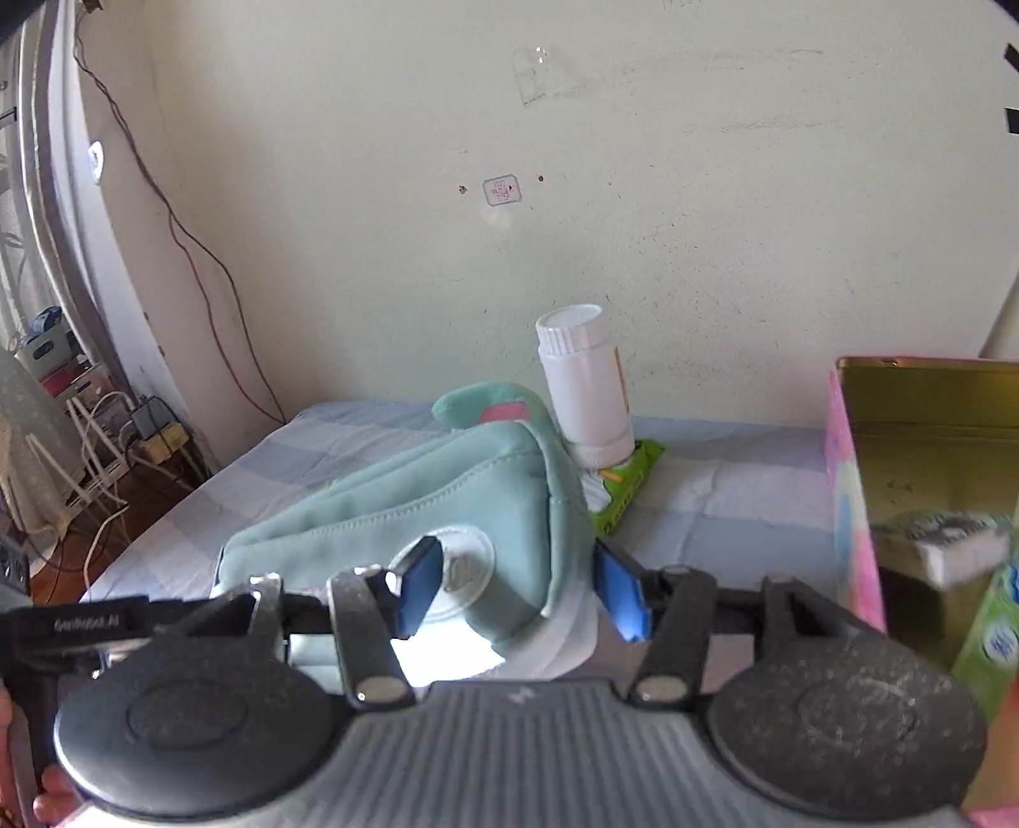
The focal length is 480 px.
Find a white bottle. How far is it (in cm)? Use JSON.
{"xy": [578, 355], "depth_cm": 27.0}
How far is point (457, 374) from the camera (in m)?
0.487
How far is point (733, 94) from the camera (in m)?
0.222
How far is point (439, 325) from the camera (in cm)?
46.0
